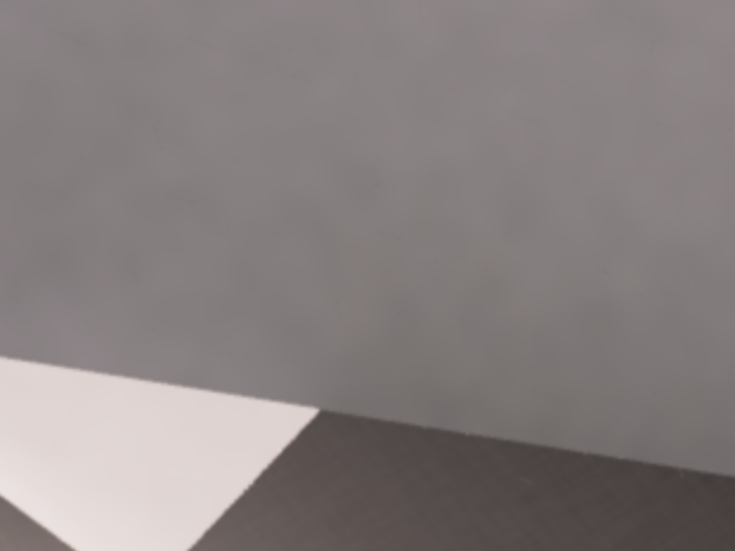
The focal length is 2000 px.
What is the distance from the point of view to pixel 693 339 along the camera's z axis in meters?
0.53

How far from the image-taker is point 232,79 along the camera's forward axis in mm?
469

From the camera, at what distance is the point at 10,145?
49.1 cm

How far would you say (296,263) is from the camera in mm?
518

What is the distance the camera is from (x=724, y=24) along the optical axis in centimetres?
44.8

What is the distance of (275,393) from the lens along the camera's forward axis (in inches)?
22.09

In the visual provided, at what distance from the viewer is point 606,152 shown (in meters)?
0.48

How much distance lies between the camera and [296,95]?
0.47 m
